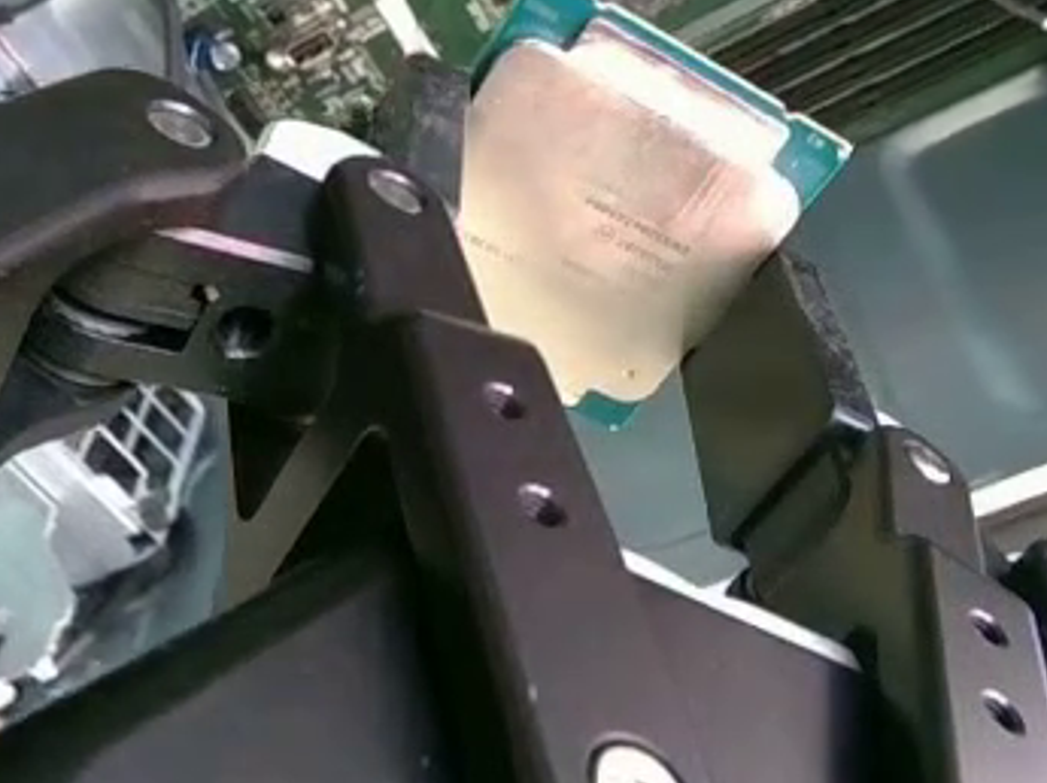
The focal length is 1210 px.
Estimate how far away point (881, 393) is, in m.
0.272
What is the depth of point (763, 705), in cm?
8.3
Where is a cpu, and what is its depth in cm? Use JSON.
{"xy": [632, 232], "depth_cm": 14.7}
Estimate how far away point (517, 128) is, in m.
0.140
